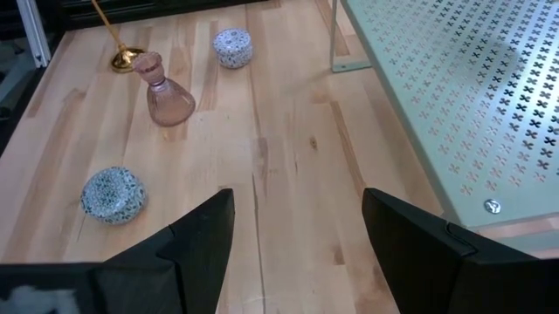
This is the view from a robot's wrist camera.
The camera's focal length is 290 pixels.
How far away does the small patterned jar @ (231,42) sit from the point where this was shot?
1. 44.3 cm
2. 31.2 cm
1
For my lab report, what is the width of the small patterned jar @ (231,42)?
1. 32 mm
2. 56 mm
2
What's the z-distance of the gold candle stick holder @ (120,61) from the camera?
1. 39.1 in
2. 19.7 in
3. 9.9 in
2
